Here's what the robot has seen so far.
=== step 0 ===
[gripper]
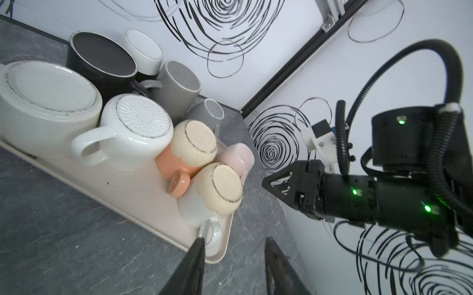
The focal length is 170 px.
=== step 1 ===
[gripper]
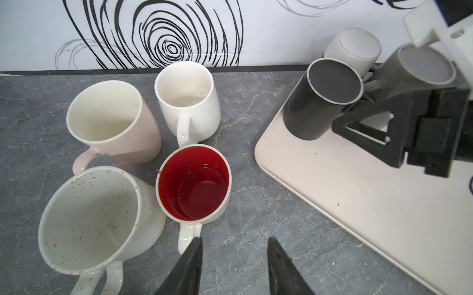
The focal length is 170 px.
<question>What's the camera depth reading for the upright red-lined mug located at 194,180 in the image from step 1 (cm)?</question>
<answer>26 cm.</answer>
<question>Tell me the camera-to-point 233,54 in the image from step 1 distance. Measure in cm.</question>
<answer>38 cm, roughly.</answer>
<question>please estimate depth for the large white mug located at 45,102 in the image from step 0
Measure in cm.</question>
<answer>The large white mug located at 45,102 in the image from step 0 sits about 17 cm away.</answer>
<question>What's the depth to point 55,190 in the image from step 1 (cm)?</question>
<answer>Close to 25 cm.</answer>
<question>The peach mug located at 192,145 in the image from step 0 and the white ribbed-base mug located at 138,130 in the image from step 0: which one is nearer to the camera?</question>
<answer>the white ribbed-base mug</answer>
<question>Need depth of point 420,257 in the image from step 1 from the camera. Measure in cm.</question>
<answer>I'd estimate 24 cm.</answer>
